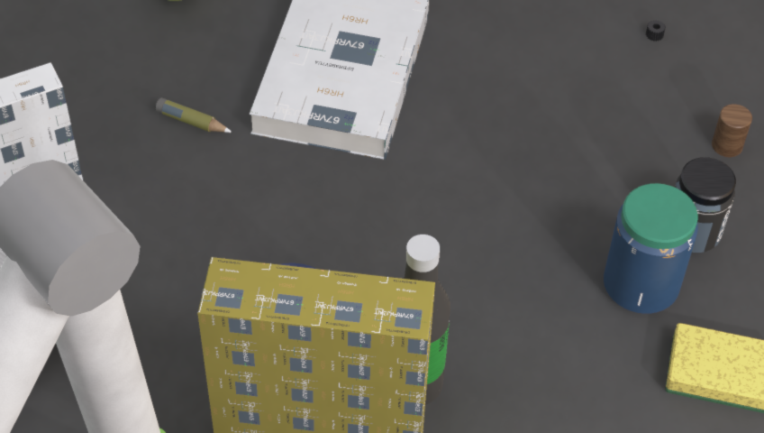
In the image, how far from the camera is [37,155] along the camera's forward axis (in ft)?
5.361

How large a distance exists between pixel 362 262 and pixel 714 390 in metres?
0.397

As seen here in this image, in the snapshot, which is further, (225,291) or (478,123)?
(478,123)

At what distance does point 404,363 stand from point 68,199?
0.420 m

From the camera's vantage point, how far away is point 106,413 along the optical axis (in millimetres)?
1120

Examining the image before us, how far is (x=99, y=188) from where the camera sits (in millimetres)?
1717

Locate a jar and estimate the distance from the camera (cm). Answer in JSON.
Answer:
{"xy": [650, 248], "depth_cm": 153.9}

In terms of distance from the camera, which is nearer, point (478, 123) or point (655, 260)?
point (655, 260)

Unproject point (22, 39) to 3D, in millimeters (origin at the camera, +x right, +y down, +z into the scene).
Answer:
(-435, -215, 1855)

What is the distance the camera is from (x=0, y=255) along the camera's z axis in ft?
5.396

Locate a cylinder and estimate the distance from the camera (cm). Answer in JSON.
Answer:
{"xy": [732, 130], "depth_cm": 172.6}

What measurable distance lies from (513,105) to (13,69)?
596 mm

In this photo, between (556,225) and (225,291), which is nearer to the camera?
(225,291)

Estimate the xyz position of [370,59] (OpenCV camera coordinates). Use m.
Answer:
(-0.013, -0.184, 1.798)

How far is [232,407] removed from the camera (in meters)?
1.389

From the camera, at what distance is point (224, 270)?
1.299 m

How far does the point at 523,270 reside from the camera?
166.0 centimetres

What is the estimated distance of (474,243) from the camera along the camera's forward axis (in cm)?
168.1

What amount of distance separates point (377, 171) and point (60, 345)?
2.397 feet
